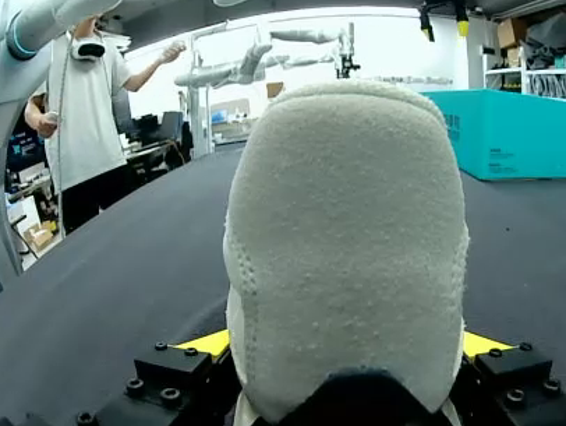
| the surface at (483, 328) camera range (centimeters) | 12.3 |
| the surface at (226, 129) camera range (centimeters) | 451.3 |
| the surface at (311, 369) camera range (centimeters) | 6.1 |
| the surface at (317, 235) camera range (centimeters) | 6.2 |
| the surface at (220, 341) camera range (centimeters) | 9.7 |
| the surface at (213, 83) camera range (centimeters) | 187.5 |
